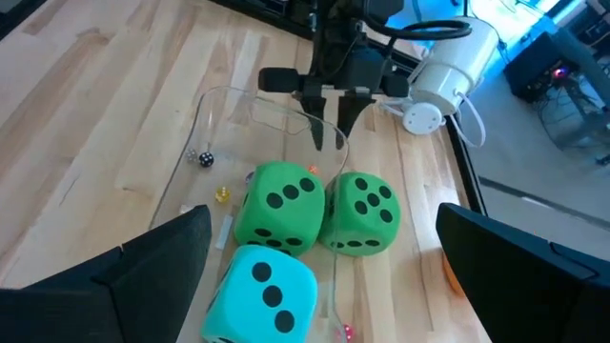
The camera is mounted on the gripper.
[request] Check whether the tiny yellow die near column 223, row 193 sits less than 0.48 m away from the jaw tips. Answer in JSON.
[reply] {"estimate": true}
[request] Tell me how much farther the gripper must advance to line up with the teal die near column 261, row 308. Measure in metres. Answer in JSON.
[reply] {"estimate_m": 0.097}
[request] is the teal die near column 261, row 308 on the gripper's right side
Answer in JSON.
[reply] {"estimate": false}
